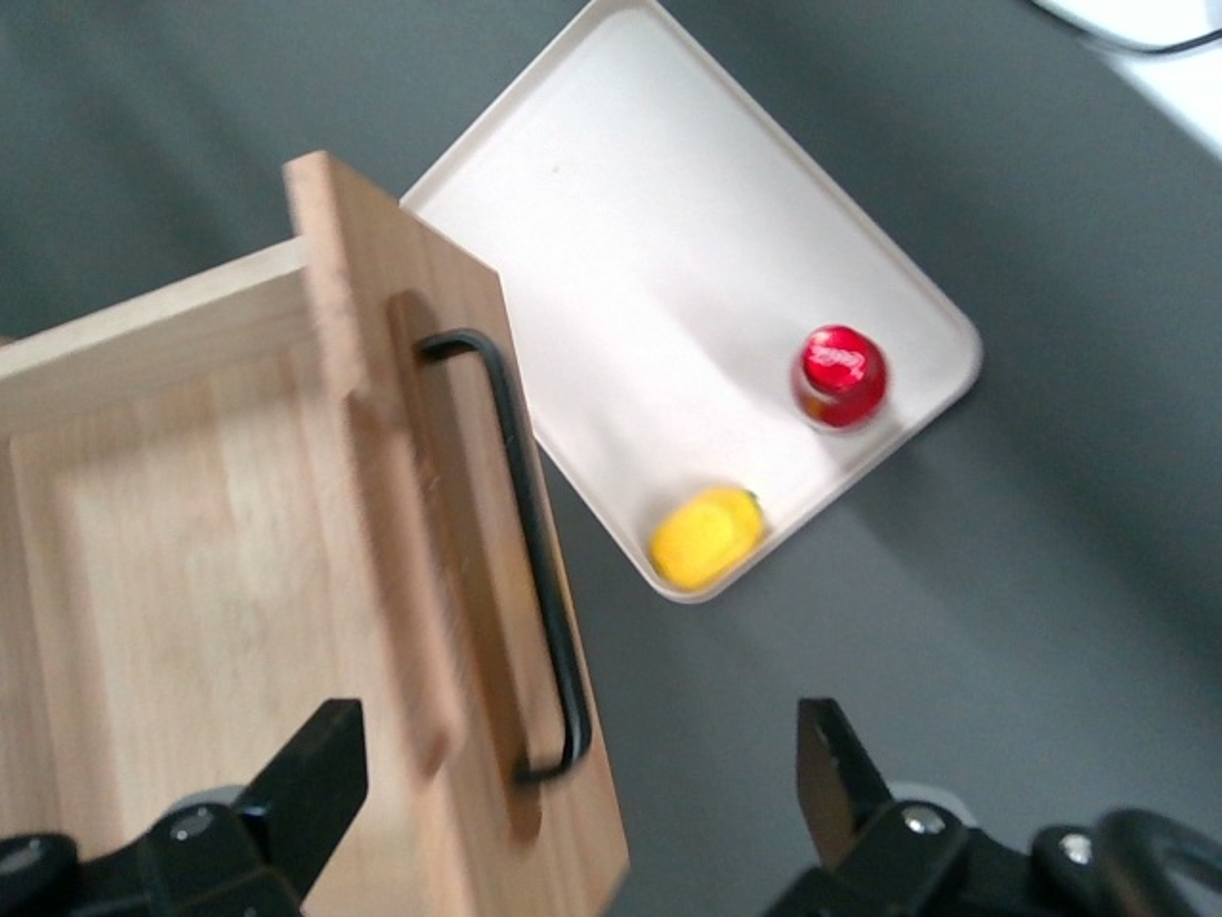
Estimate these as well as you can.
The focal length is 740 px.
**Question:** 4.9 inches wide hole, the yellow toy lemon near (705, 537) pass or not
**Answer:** yes

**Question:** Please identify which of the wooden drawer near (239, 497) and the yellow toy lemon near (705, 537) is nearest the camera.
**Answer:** wooden drawer

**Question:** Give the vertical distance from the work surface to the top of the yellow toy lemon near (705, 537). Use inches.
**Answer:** 2

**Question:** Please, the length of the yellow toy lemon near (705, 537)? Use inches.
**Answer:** 3

